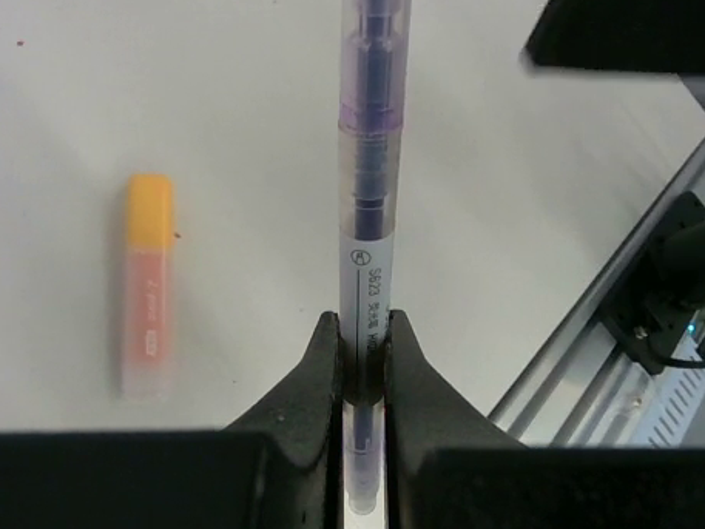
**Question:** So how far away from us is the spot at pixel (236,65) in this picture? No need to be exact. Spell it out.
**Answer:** thirty-nine centimetres

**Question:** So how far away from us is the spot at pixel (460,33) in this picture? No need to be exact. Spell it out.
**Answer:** fifty centimetres

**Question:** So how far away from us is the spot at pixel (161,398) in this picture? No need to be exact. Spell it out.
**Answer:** thirty-one centimetres

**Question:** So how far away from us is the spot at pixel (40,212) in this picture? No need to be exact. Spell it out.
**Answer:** thirty-one centimetres

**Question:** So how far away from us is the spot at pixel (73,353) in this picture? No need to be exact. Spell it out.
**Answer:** thirty centimetres

